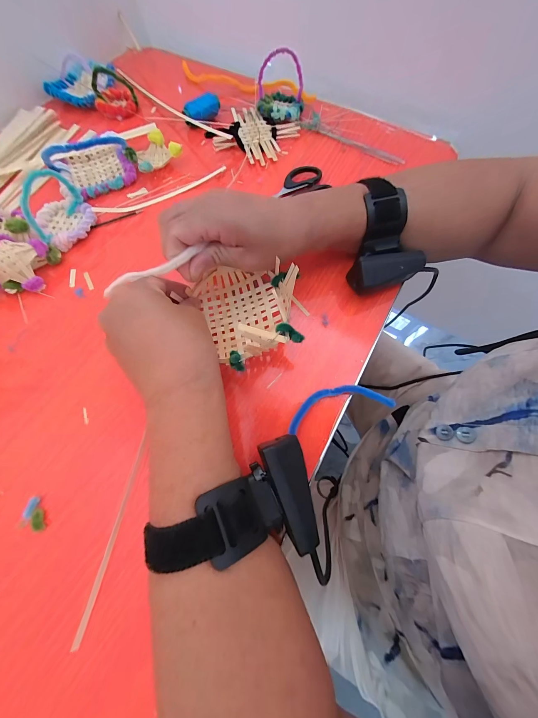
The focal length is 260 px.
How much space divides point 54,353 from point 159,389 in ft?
0.55

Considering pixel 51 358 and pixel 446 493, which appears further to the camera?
pixel 51 358

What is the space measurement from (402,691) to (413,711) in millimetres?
15

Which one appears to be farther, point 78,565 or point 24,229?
point 24,229

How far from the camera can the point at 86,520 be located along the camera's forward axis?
8.18 inches

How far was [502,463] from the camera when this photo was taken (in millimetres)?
170

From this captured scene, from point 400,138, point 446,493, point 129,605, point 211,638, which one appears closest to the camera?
point 211,638

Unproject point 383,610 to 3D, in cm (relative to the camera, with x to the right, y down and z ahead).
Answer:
(12.2, 26.8, 30.2)

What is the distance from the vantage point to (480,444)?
7.42 inches

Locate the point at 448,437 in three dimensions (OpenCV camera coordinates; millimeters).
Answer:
(132, 57, 203)

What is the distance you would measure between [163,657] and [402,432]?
0.837ft

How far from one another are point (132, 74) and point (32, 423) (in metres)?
0.62

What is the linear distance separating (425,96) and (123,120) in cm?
40.7

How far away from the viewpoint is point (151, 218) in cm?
30.8

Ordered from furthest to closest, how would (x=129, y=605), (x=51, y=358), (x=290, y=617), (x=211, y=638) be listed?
(x=51, y=358) > (x=129, y=605) > (x=290, y=617) > (x=211, y=638)

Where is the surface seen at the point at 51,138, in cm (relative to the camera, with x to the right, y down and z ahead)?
(-30.6, -31.0, 34.3)

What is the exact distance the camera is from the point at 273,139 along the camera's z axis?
1.131 ft

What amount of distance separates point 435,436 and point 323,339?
0.12 meters

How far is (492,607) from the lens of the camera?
0.13m

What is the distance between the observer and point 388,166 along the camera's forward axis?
342 millimetres

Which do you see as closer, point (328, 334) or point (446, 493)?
point (446, 493)

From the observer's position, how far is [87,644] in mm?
183

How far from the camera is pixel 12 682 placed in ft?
0.58
